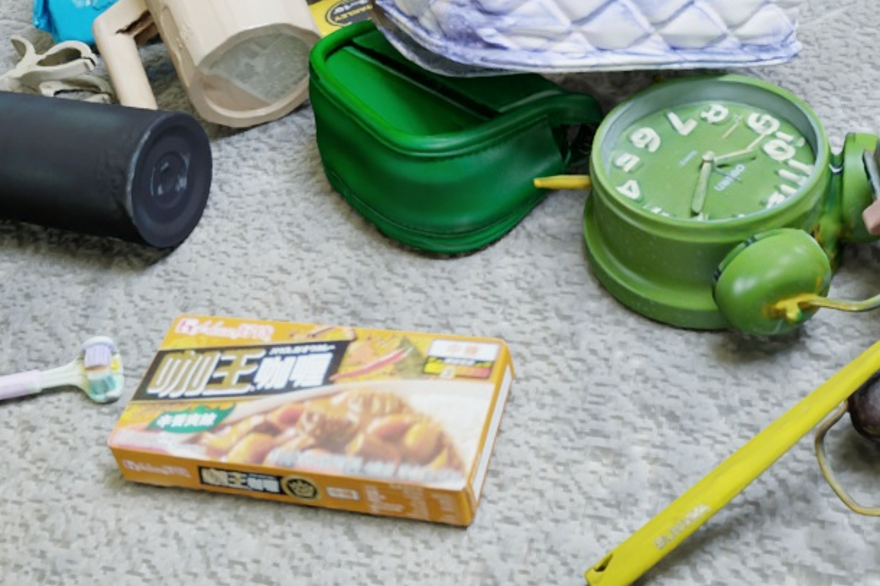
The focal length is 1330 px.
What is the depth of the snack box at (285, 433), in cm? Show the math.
Opposite edges: (136, 387), (496, 436)
True span: about 14.9 cm
Apparent span = sqrt((496 - 136)^2 + (436 - 387)^2) = 363 px
Depth = focal length * true span / apparent span = 1330 * 14.9 / 363 = 54.6 cm
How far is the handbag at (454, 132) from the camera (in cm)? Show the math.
Opposite edges: (309, 61), (586, 151)
True span: about 14.5 cm
Apparent span = sqrt((586 - 309)^2 + (151 - 61)^2) = 291 px
Depth = focal length * true span / apparent span = 1330 * 14.5 / 291 = 66.3 cm
